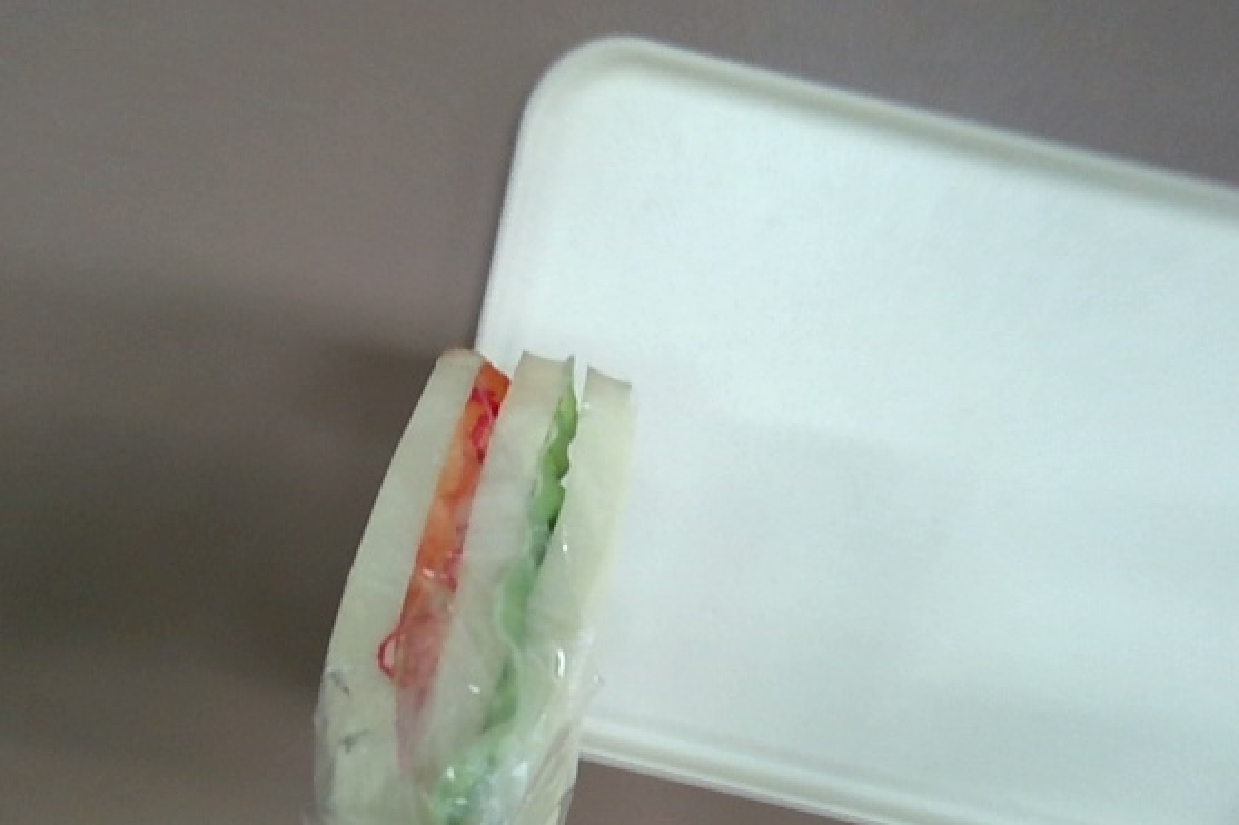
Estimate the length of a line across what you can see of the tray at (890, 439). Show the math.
Actual size ~ 28.2 cm
Opposite edges: (812, 810), (972, 128)
Size in pixels = sqrt((972 - 812)**2 + (810 - 128)**2) = 701 px
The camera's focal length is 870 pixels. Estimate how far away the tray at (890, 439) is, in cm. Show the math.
Depth = focal length * actual size / size in pixels = 870 * 28.2 / 701 = 35.0 cm
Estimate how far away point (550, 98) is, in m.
0.304
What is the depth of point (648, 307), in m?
0.324
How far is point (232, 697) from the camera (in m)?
0.390
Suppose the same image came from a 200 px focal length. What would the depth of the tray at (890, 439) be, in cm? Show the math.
Depth = focal length * actual size / size in pixels = 200 * 28.2 / 701 = 8.0 cm
